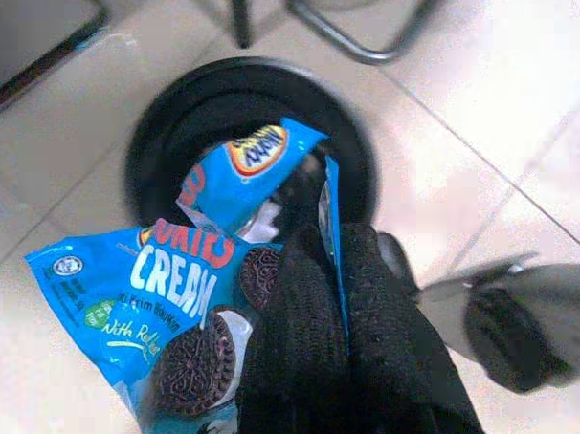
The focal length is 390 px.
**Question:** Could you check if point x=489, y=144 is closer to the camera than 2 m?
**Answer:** yes

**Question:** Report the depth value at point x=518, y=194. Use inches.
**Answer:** 27.3 in

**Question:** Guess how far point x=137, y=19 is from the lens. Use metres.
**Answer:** 0.671 m

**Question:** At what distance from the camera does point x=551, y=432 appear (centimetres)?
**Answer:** 63.4 cm

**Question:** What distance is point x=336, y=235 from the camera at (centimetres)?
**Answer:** 6.9 cm

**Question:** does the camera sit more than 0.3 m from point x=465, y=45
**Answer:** yes

